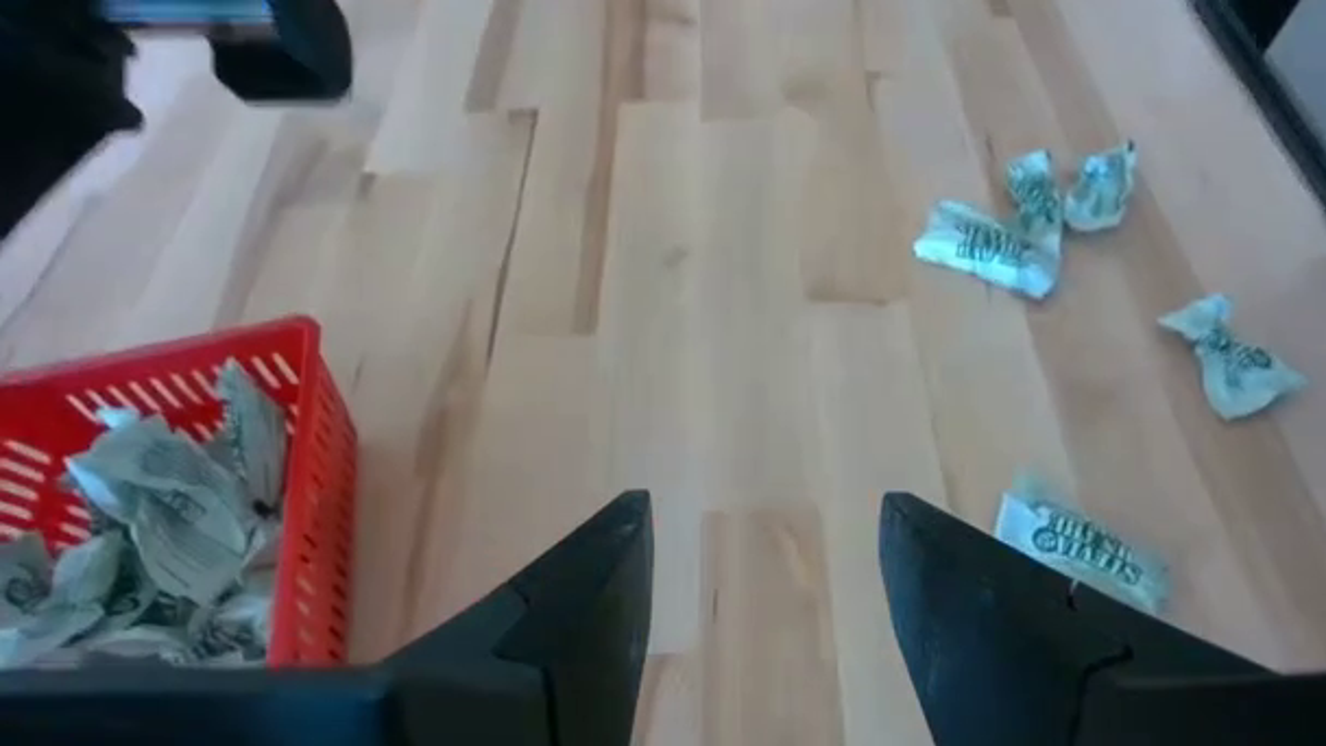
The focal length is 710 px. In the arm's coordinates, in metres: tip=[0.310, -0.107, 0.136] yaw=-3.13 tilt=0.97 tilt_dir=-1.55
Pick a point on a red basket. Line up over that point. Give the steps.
Red basket: at (158, 378)
Where the gripper would land: (741, 711)
Gap right in the picture ≈ -0.198 m
Gap up in the picture ≈ 0.097 m
Picture right, in the arm's axes = (cos(yaw), sin(yaw)) = (cos(-3.13), sin(-3.13)) = (-1.000, -0.012)
Picture up, in the arm's axes = (-sin(yaw), cos(yaw)) = (0.012, -1.000)
Move = gap right × picture right + gap up × picture up = -0.198 × (-1.000, -0.012) + 0.097 × (0.012, -1.000) = (0.199, -0.095) m
Target = tip + move = (0.310, -0.107) + (0.199, -0.095) = (0.509, -0.202) m
Length of the move = √(0.199² + (-0.095)²) = 0.221 m
Lined up before moving (within 0.02 m)? 0.221 ≥ 0.02, so no
